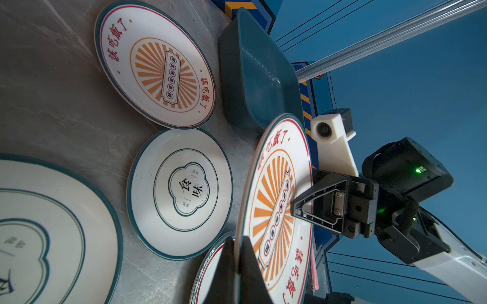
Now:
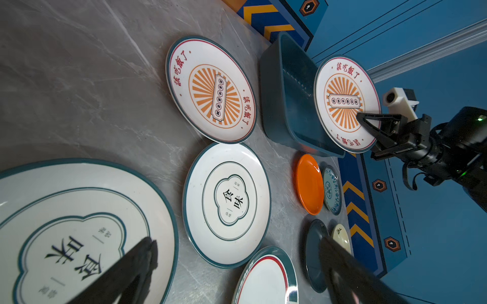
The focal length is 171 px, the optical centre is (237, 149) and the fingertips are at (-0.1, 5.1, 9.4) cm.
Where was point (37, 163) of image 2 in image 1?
out of view
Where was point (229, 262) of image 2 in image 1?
[188, 253]
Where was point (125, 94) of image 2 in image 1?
[34, 68]
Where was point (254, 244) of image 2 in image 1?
[215, 230]
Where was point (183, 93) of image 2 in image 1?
[123, 70]
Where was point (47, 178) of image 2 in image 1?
out of view
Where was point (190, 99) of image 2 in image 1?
[132, 78]
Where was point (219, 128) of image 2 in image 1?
[171, 112]
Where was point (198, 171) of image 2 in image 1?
[147, 161]
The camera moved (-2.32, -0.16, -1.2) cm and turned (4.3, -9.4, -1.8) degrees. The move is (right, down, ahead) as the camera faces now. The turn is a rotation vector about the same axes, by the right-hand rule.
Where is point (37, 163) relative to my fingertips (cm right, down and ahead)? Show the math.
In image 1: out of view, so can't triangulate
Depth by eye ≈ 13.9 cm
Right of the camera = (x - centre x) * depth / focal length = (37 - 237) * 13.9 / 171 = -16.3 cm
Down from the camera = (y - centre y) * depth / focal length = (163 - 149) * 13.9 / 171 = 1.1 cm
Offset = (right, down, depth) - fingertips = (-16.3, 1.1, 13.9) - (-0.1, 5.1, 9.4) = (-16.2, -4.0, 4.5) cm
Between the fingers? no
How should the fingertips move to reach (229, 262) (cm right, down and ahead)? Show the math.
In image 1: (188, 253)
Lens distortion: small
Corrected for the turn = (188, 253) rotated by (-4.3, 9.4, 1.8) degrees = (212, 266)
Parallax in x = 212 - 229 = -17 px
Pixels from centre = 212 - 237 = -25 px
Depth = (focal length * move right - pixels from centre * move ahead) / parallax = (171 * (-2.32) - (-25) * (-1.2)) / (-17) = (-396.72 - 30) / (-17) = -426.72 / (-17) = 25.1 cm
Right of the camera ≈ -1.1 cm
Down from the camera ≈ 15.7 cm
Offset = (right, down, depth) - fingertips = (-1.1, 15.7, 25.1) - (-0.1, 5.1, 9.4) = (-1.0, 10.6, 15.7) cm
Between the fingers? no
